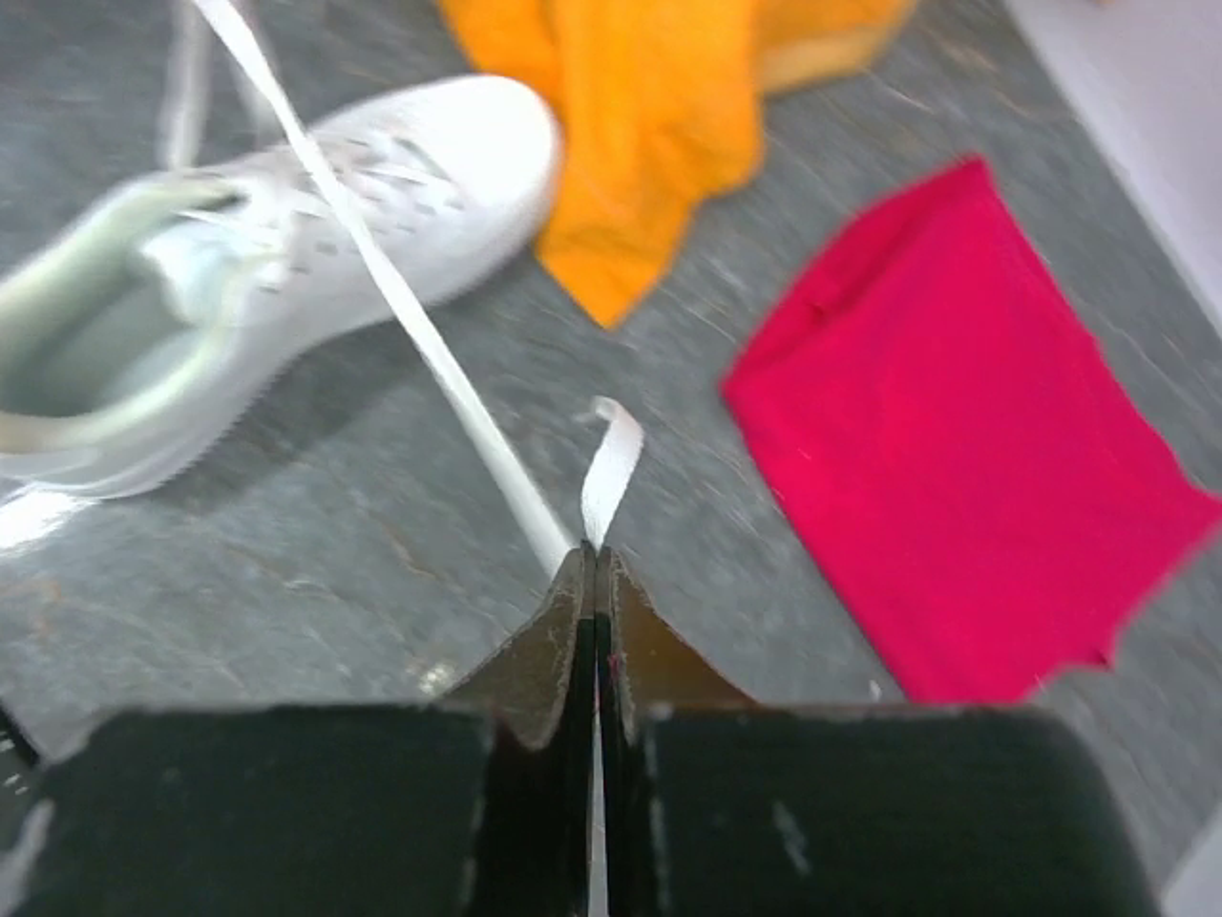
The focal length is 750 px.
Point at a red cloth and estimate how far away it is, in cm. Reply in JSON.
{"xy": [944, 434], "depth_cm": 43.6}
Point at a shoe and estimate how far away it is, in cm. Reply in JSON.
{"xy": [146, 325], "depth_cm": 29.7}
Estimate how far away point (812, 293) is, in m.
0.430
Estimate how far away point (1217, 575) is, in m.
0.504
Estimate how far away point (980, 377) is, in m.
0.446
